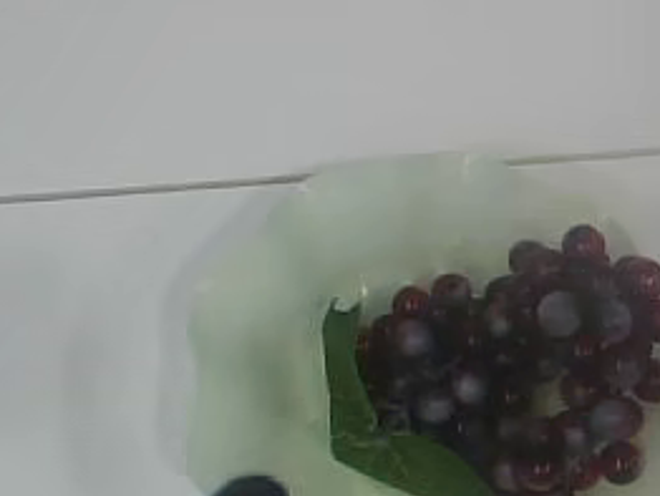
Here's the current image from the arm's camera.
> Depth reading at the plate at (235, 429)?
53.7 cm
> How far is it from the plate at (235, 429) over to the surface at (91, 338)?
10.3 cm
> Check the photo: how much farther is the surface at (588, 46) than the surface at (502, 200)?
9.7 cm
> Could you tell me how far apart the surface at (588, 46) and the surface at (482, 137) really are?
8.6 cm
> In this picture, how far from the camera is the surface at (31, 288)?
61.7 cm
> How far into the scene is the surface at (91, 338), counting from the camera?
60.4 cm
